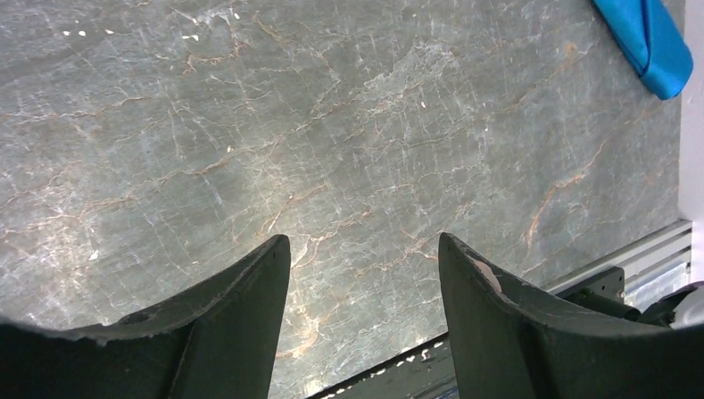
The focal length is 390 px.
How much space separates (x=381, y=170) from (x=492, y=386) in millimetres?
251

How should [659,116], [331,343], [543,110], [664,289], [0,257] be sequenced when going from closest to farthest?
[0,257]
[331,343]
[543,110]
[659,116]
[664,289]

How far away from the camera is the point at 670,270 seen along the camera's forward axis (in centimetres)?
58.4

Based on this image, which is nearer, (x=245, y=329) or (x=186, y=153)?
(x=245, y=329)

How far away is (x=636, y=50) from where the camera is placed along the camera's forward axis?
0.441m

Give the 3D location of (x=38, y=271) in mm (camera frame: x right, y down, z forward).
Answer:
(-184, 42, 233)

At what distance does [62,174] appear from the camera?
0.231 meters

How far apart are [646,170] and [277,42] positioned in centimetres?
52.8

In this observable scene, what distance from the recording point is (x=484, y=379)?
0.092m

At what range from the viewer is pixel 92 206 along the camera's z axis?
0.787 feet

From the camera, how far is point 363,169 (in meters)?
0.319

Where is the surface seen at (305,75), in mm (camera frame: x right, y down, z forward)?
(-34, -92, 287)

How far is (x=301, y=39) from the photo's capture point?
0.926 ft

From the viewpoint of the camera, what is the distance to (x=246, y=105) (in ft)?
0.892

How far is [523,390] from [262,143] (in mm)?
244

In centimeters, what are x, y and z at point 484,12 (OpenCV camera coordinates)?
(12.4, -17.6, 35.4)

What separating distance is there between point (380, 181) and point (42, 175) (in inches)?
8.91

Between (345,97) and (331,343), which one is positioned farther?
(331,343)

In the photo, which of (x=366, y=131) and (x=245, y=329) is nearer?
(x=245, y=329)

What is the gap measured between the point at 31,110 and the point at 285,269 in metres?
0.191

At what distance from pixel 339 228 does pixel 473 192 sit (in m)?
0.146

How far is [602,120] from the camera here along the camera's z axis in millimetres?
458

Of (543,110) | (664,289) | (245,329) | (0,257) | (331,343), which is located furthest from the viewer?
(664,289)
